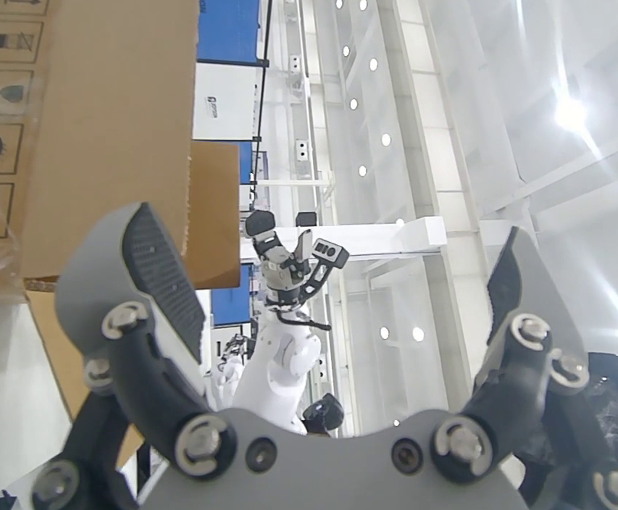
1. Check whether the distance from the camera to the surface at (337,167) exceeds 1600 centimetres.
No
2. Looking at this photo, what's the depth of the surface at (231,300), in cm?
647.2 centimetres
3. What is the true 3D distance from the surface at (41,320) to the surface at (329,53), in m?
7.822 metres
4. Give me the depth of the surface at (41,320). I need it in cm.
20.7 centimetres
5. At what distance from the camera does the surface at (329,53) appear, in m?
6.749 metres
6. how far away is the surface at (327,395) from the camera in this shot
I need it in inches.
88.3 inches
